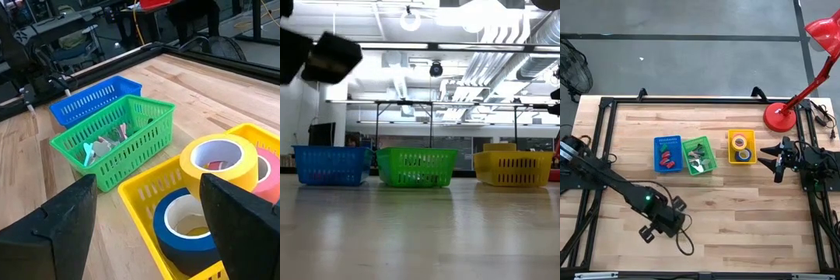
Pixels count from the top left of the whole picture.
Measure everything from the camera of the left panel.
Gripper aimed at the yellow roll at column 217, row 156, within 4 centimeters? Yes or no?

No.

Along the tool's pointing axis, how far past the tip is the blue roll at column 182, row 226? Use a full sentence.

Counting only the direction the gripper points, the blue roll at column 182, row 226 is ahead of the jaw tips by 7.5 centimeters.

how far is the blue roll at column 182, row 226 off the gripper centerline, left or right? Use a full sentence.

The lateral offset of the blue roll at column 182, row 226 from the gripper fingertips is 3.4 centimeters to the right.

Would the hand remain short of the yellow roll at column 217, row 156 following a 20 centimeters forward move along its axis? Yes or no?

No.

